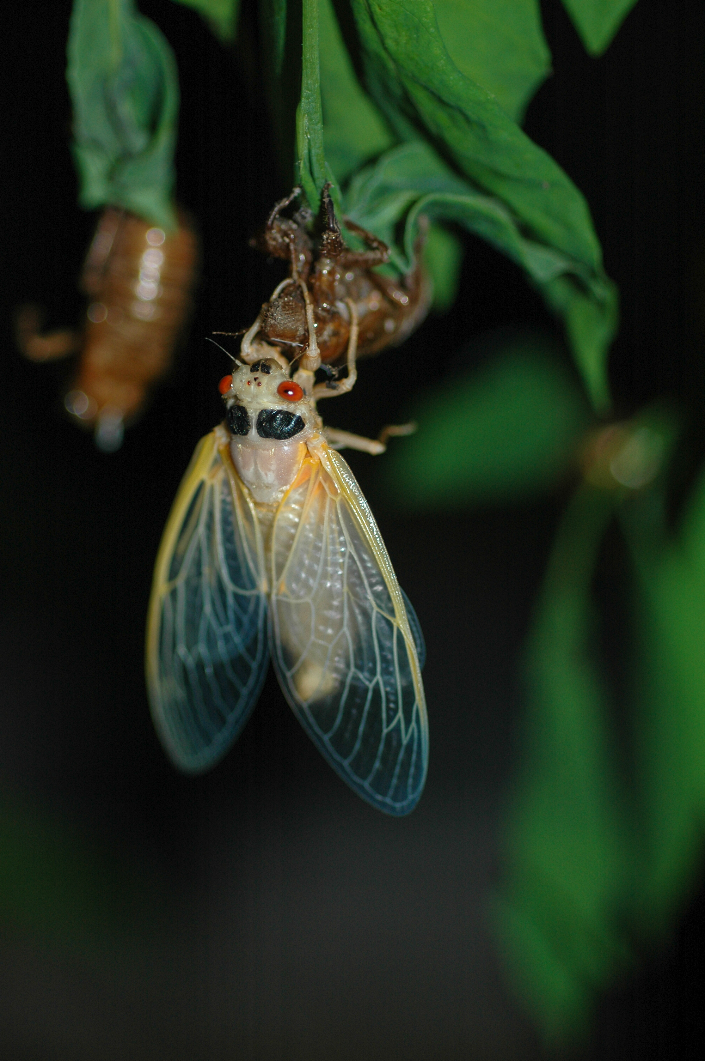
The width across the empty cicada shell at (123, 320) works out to 0.01 m.
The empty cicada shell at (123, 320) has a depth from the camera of 0.08 m.
